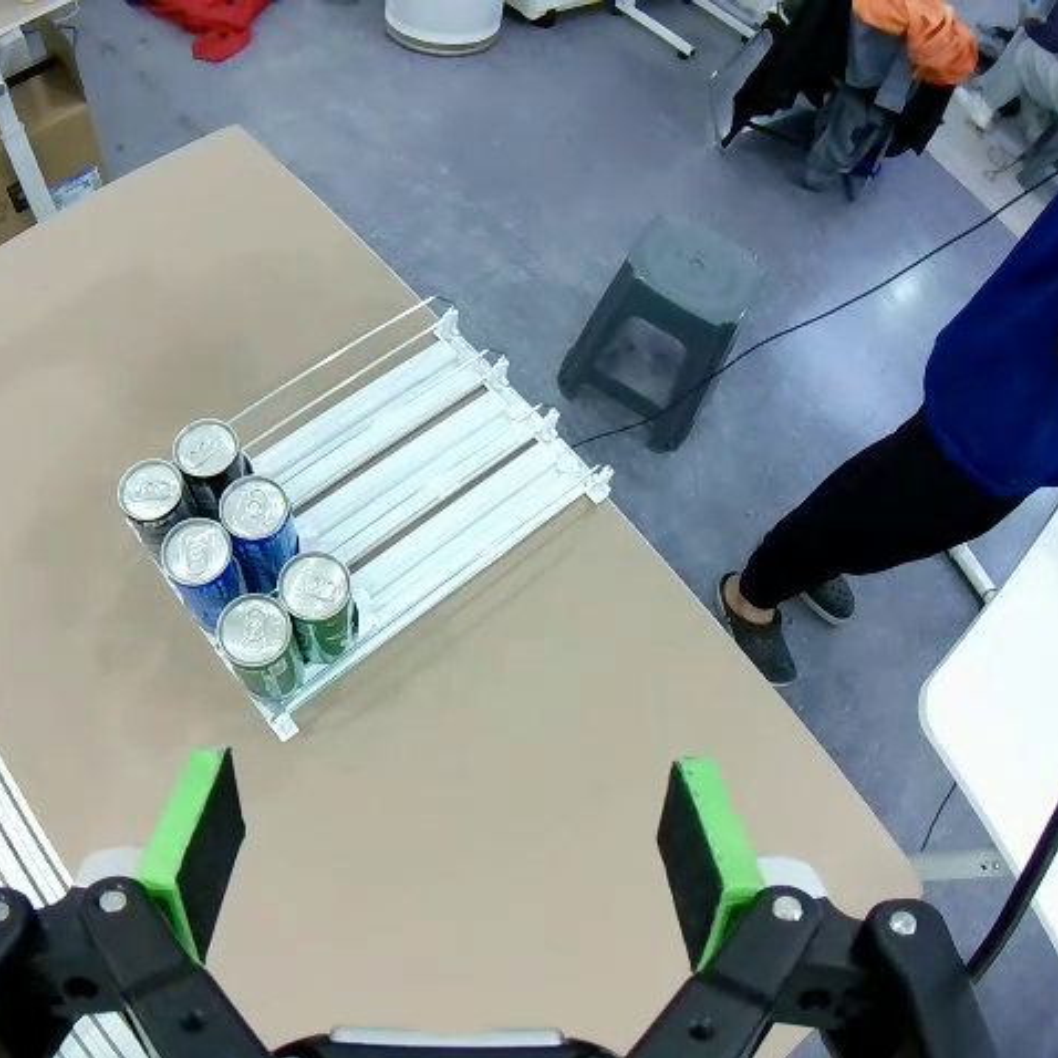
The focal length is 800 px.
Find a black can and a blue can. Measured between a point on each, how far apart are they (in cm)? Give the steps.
Black can: at (209, 459), depth ≈ 59.3 cm
Blue can: at (200, 565), depth ≈ 54.6 cm
Difference in the image plane ≈ 8.1 cm
Depth difference = 59.3 - 54.6 = 4.7 cm
Distance = √(difference in the image plane² + depth difference²) = √(8.1² + 4.7²) = 9.4 cm
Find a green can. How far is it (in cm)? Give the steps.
Pixel: (313, 587)
Opposite edges: (290, 614), (353, 600)
Size in the image = √((353 - 290)² + (614 - 600)²) = 65 px
Physical size ≈ 4.5 cm
Depth = focal length × physical size / size in the image = 800 × 4.5 / 65 = 55.4 cm
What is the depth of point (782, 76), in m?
1.83
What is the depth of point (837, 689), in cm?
166.5
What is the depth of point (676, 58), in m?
2.42
